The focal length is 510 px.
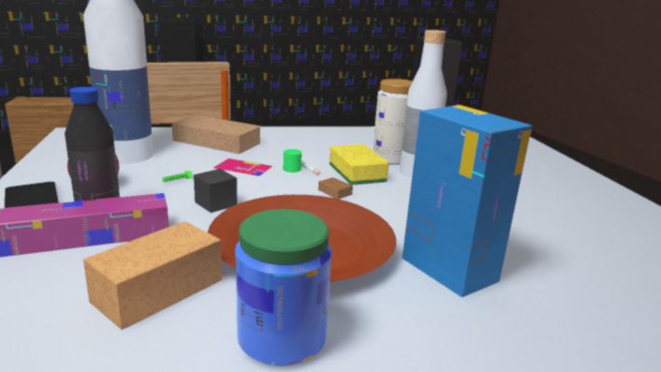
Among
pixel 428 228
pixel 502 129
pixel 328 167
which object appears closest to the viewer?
pixel 502 129

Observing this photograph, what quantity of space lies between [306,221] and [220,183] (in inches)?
11.20

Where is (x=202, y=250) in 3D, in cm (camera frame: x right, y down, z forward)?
(-12.6, 6.4, 50.0)

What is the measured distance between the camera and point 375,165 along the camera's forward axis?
80.5 cm

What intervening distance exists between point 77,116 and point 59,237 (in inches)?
5.50

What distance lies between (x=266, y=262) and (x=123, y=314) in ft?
0.517

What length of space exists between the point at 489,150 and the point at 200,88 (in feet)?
5.456

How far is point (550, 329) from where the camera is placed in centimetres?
49.5

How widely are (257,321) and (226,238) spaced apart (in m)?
0.202

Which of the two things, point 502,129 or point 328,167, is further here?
point 328,167

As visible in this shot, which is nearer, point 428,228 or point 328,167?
point 428,228

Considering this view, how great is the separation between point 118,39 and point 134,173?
20.7 centimetres

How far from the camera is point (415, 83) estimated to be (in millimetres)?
807

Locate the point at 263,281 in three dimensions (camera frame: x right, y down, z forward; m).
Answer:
(-0.051, 0.073, 0.389)

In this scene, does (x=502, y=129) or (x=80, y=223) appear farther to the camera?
(x=80, y=223)

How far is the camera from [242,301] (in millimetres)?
410

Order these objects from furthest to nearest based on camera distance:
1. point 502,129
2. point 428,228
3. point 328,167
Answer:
point 328,167 > point 428,228 > point 502,129

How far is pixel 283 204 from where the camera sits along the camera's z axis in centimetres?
68.2

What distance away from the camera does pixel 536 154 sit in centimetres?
100.8

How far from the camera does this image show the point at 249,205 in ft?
2.177

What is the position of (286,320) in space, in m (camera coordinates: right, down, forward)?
(-0.035, 0.106, 0.400)

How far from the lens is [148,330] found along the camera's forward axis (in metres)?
0.453

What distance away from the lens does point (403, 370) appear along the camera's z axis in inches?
16.91
